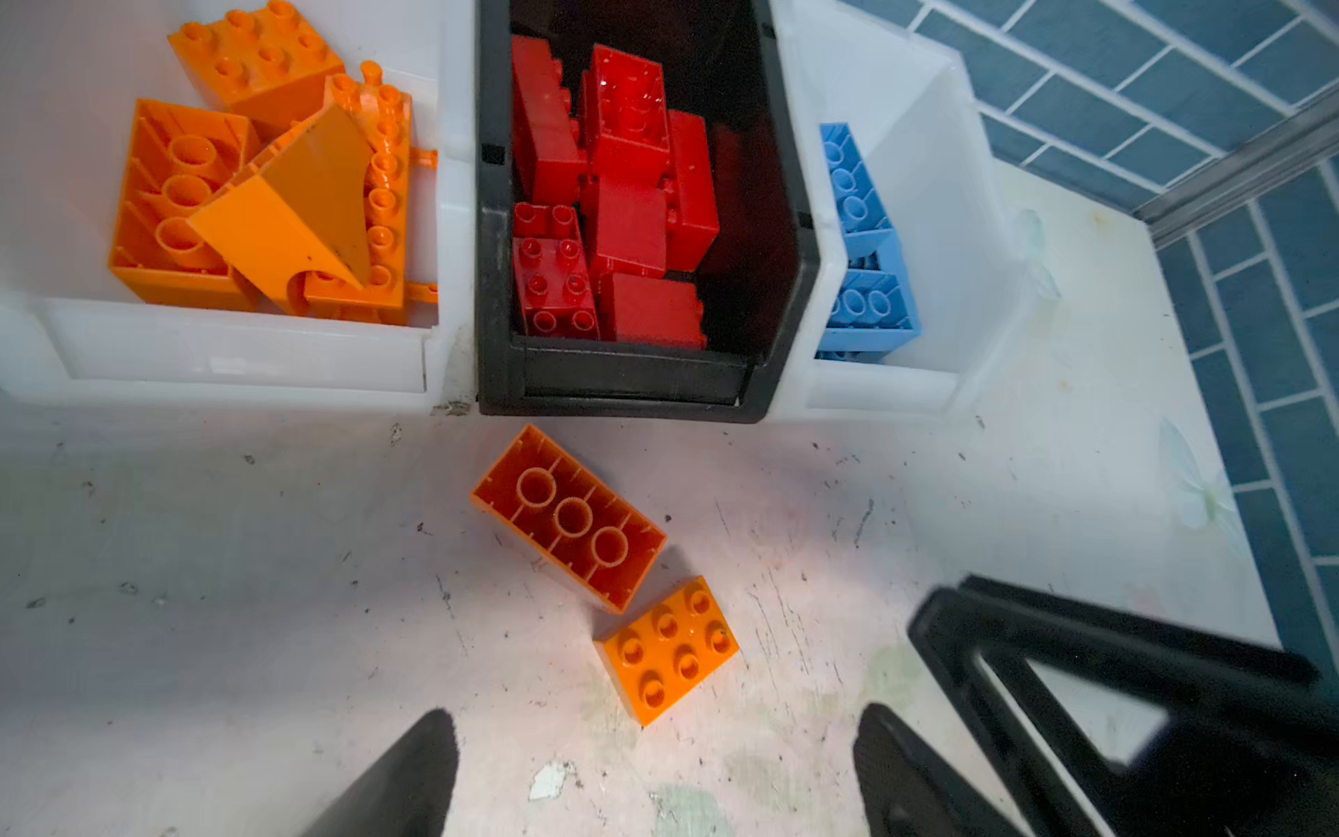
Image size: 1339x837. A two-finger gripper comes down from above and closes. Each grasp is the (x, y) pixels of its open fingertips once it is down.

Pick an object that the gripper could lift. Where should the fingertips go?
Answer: [[517, 590], [600, 472]]

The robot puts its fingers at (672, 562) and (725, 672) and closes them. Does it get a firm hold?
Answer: Yes

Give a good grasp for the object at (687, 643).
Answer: [[597, 713], [713, 581]]

